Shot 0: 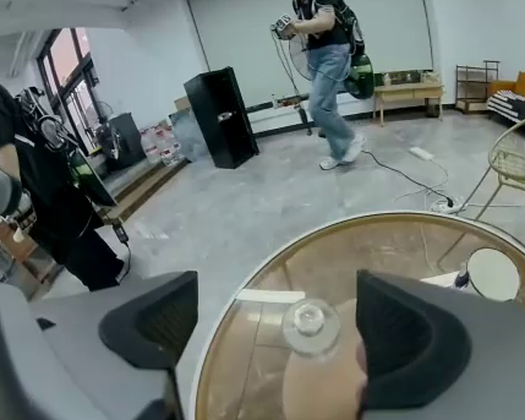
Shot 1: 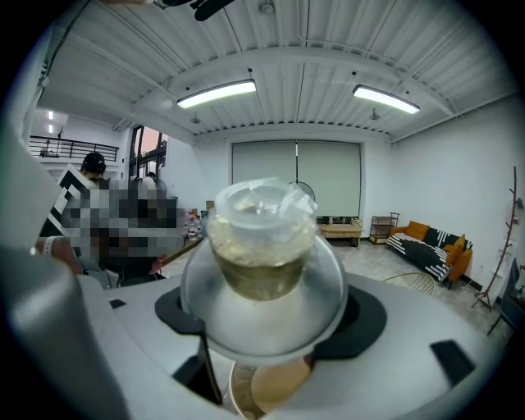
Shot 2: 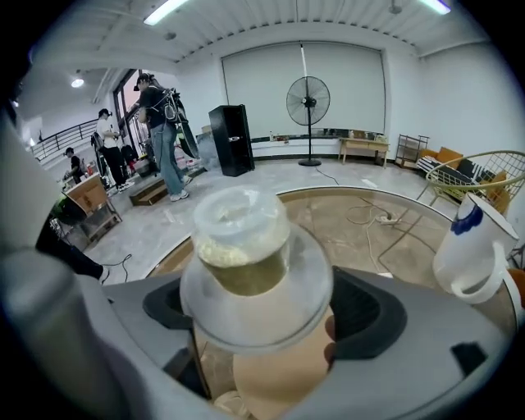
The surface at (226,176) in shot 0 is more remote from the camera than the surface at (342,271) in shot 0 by 1.62 m.
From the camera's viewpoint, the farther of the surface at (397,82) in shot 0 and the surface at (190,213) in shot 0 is the surface at (397,82) in shot 0.
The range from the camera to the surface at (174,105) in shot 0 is 2.82 m.
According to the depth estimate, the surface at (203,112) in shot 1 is 2.12 m from the camera.
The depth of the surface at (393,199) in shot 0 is 1.00 m.
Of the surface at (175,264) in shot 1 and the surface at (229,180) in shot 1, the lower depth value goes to the surface at (175,264) in shot 1.
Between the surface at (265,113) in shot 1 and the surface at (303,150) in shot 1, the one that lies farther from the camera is the surface at (303,150) in shot 1.
